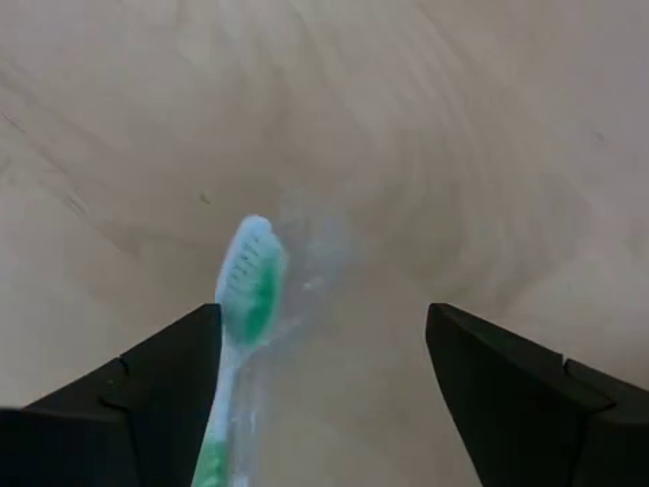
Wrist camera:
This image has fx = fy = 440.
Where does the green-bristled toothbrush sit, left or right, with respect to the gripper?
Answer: left
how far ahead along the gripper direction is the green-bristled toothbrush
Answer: about 0.014 m
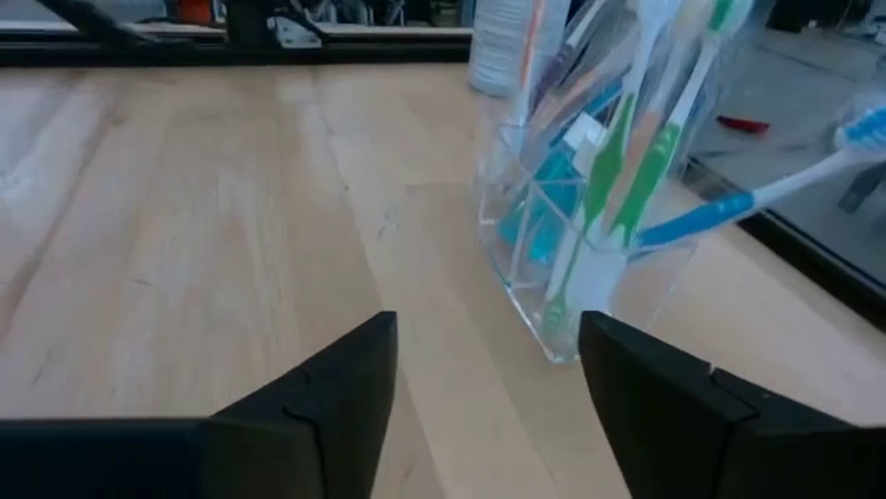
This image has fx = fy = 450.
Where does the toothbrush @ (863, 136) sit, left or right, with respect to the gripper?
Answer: right
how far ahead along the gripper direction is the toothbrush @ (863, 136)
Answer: about 0.055 m
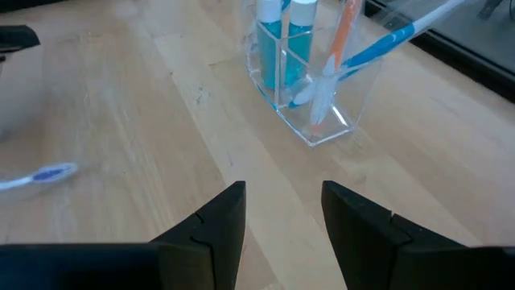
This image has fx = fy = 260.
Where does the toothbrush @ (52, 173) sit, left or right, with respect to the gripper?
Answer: left
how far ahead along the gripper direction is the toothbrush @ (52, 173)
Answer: about 0.103 m
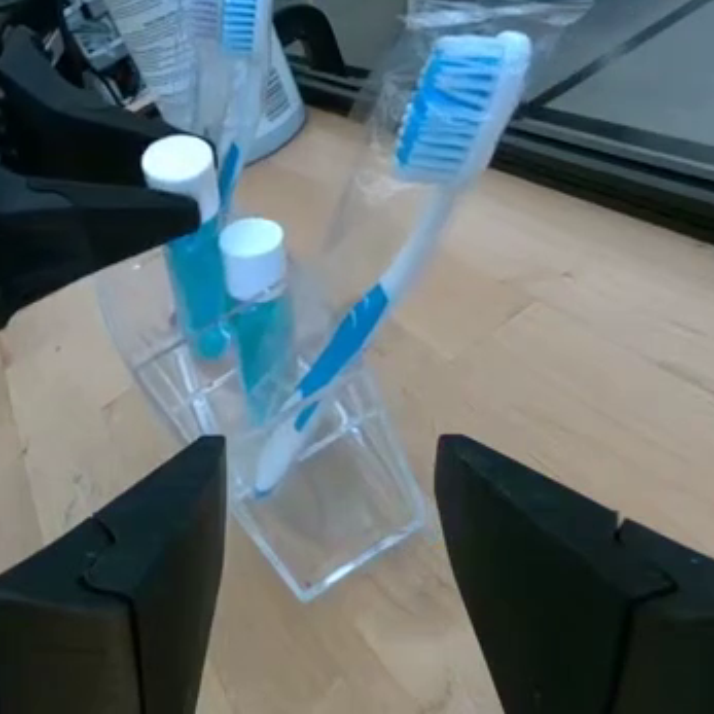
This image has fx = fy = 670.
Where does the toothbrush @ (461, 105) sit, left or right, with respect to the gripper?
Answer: right
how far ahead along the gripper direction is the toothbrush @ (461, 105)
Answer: about 0.032 m
